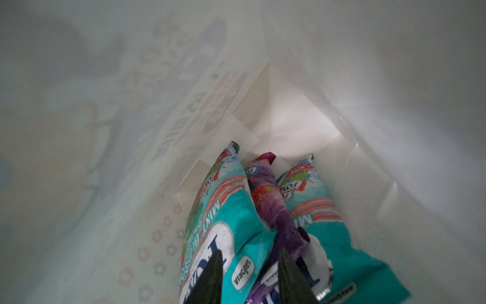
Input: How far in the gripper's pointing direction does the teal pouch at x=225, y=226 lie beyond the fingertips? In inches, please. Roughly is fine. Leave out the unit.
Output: 1
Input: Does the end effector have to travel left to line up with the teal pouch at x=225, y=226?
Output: Yep.
